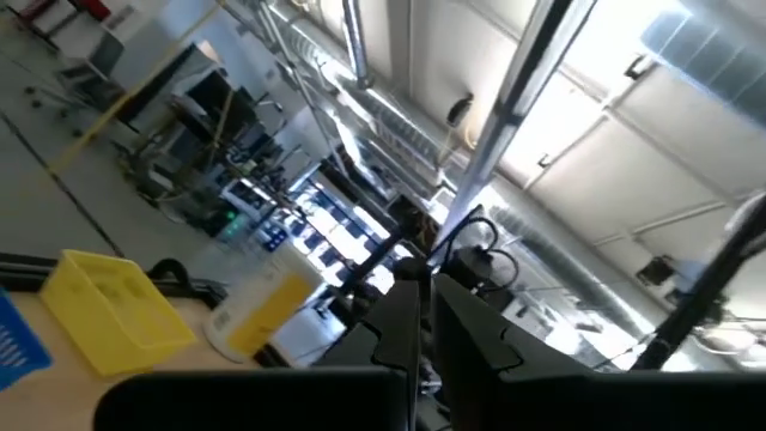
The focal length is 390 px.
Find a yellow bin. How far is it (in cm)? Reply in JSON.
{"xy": [117, 333], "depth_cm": 40.7}
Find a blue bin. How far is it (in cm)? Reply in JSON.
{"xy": [25, 357], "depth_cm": 30.0}
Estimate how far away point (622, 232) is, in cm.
366.5
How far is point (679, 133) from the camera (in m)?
2.514
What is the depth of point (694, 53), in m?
1.542
